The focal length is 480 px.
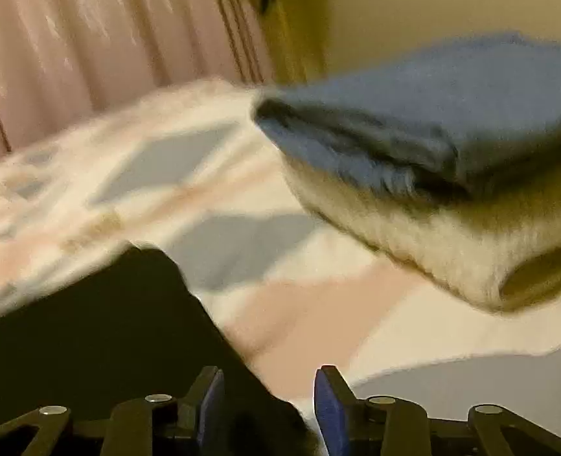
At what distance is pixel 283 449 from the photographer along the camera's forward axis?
0.482ft

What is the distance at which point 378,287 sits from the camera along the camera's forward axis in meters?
0.29

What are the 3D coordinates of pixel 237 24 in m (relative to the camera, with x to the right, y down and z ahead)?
(-0.174, -0.862, 1.914)

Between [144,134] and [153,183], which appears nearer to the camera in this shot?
[153,183]

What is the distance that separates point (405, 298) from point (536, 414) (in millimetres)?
114

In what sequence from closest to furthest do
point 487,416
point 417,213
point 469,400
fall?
point 487,416 → point 469,400 → point 417,213

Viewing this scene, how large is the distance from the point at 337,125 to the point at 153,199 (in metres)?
0.30

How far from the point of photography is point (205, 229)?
16.48 inches

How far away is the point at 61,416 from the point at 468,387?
155 mm

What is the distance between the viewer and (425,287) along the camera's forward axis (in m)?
0.27

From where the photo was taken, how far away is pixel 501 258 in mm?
227

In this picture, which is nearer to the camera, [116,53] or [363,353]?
[363,353]

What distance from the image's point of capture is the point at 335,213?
364mm

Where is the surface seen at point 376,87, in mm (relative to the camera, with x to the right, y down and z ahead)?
(67, -99, 326)

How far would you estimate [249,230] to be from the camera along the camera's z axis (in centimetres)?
40.7

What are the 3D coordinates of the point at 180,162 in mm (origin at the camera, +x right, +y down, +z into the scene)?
(-123, -83, 590)

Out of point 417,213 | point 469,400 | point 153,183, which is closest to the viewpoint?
point 469,400

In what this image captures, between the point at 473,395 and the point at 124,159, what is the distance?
562mm

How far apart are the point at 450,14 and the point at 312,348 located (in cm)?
148.8

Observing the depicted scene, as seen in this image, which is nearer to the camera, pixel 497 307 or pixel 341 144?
pixel 497 307

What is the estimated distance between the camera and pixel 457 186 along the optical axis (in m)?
0.26

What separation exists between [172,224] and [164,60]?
1640 millimetres

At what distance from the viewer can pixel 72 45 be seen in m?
1.68
